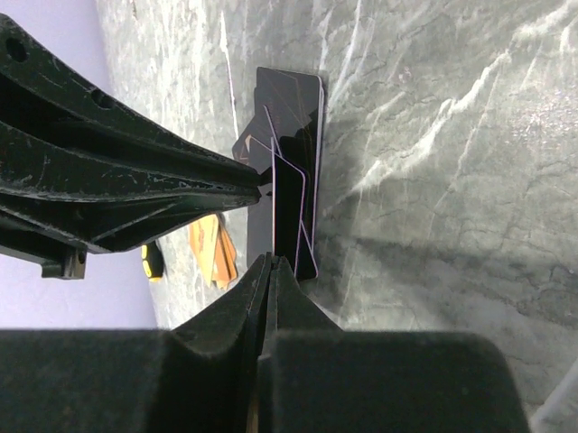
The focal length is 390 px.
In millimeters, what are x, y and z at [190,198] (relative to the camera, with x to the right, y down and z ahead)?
(-46, -9, 181)

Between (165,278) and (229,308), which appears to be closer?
(229,308)

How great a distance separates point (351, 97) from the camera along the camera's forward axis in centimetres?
13.8

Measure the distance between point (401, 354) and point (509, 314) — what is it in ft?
0.28

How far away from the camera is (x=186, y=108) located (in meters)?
0.31

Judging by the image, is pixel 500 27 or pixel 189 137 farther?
pixel 189 137

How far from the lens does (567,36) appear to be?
78mm

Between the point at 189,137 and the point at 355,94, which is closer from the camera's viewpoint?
the point at 355,94

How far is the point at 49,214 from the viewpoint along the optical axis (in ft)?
0.49

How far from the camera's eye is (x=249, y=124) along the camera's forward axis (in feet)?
0.68

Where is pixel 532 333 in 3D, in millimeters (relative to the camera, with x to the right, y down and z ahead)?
(61, 29, 97)

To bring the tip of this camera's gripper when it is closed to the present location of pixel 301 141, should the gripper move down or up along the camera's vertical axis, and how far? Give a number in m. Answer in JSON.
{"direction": "up", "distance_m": 0.050}

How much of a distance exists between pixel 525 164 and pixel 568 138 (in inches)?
0.42

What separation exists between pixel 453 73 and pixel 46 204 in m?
0.15

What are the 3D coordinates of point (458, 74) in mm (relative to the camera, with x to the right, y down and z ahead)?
(44, -37, 101)

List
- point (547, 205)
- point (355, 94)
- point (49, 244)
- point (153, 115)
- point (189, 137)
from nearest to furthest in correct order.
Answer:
point (547, 205) < point (355, 94) < point (49, 244) < point (189, 137) < point (153, 115)

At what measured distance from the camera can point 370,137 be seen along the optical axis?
0.13m

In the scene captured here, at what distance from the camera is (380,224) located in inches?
5.44

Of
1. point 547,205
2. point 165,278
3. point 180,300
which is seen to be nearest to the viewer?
point 547,205

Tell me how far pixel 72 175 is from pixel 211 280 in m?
0.20

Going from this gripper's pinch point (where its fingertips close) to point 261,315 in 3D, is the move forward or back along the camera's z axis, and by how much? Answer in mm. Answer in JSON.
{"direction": "back", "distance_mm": 60}

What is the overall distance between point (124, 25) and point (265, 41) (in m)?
0.36

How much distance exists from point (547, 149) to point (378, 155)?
0.176ft

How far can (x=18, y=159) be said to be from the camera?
12.2cm

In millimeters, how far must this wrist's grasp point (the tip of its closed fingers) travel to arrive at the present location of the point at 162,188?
56

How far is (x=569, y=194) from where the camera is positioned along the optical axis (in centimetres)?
8.4

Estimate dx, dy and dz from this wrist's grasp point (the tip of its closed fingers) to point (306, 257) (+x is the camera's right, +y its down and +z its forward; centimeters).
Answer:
(1.5, 0.1, 3.2)
